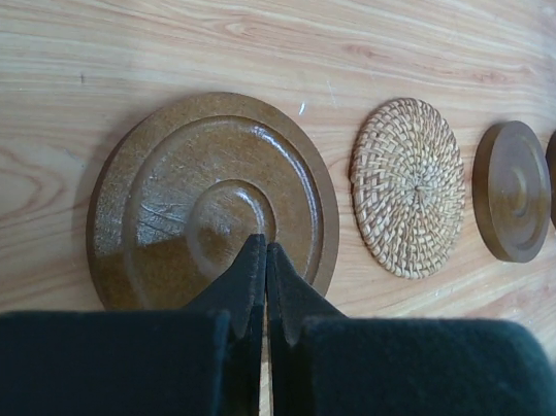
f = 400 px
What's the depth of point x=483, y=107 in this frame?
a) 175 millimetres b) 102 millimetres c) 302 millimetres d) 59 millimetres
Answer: c
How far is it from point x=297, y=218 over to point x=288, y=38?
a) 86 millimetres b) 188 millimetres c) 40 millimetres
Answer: a
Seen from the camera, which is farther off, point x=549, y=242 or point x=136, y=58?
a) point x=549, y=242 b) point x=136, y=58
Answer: a
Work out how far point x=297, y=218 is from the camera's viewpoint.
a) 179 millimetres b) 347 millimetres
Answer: a
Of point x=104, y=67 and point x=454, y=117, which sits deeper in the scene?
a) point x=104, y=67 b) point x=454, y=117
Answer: b
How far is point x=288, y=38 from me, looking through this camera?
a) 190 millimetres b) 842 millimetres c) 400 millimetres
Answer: a
